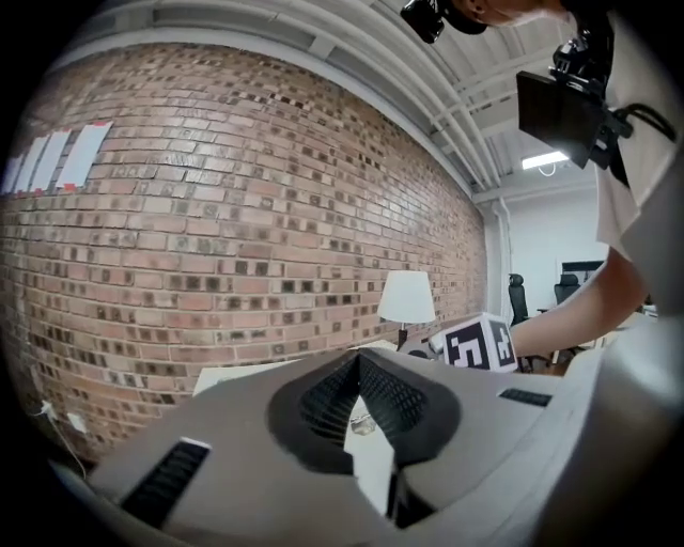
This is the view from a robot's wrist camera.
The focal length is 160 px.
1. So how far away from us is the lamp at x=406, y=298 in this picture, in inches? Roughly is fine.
The lamp at x=406, y=298 sits about 20 inches away.
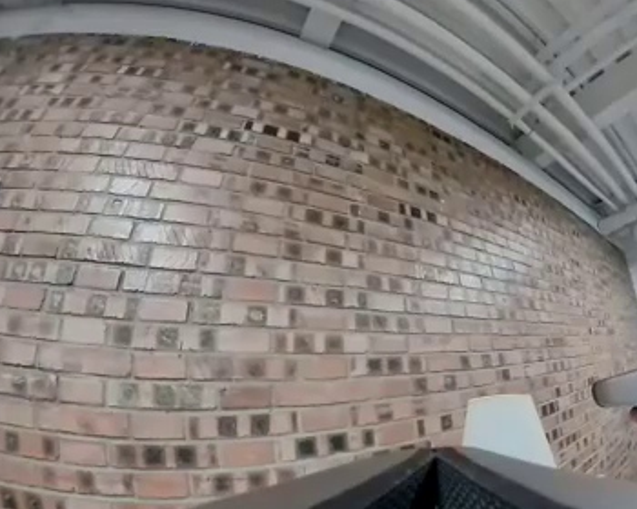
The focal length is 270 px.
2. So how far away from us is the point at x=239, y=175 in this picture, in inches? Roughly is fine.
The point at x=239, y=175 sits about 32 inches away.
